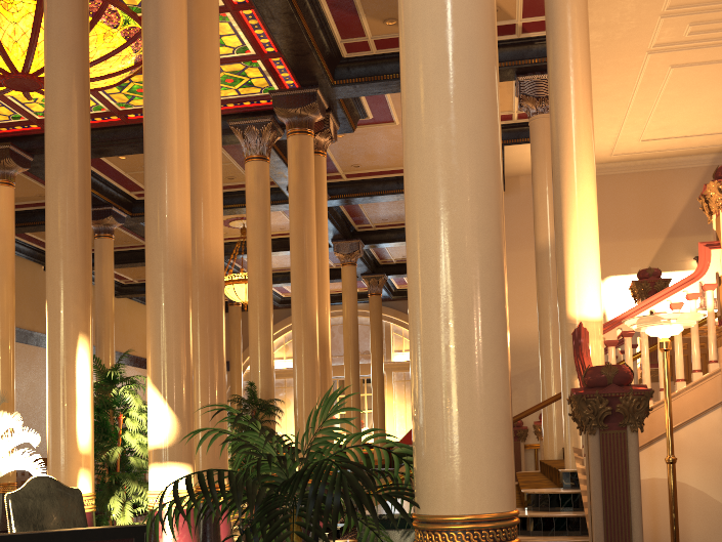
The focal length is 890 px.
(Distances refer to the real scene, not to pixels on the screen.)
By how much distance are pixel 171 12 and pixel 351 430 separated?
13447 millimetres

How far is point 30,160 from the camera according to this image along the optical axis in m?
14.1

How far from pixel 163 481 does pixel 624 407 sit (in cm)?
341

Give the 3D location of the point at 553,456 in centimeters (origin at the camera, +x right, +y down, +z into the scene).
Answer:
(247, 233, 1101)

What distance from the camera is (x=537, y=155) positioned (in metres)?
11.8

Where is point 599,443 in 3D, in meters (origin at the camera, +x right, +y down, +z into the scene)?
(1.44, 1.02, 5.19)

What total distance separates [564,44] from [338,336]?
71.7 ft

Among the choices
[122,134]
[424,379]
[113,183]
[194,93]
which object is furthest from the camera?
[113,183]

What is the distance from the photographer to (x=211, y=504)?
2940 mm

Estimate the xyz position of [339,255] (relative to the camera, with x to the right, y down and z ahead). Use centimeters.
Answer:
(-48, -32, 2029)

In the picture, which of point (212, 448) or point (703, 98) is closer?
point (212, 448)

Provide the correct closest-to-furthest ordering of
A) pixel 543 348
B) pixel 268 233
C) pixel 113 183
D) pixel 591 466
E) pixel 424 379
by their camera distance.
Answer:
pixel 424 379, pixel 591 466, pixel 543 348, pixel 268 233, pixel 113 183

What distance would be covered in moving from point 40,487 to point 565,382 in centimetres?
403

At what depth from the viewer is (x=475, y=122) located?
10.2 ft

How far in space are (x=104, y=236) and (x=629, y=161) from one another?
9.84 metres

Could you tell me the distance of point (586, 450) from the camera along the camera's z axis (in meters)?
5.44

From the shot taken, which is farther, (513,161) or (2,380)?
(513,161)

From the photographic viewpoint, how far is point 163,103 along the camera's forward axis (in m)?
7.12

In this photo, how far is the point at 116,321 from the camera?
2587 centimetres

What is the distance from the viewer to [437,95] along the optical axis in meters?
3.14

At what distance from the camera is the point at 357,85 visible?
12.0 m

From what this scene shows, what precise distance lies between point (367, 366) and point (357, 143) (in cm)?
1437

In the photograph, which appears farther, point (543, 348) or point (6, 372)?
point (6, 372)
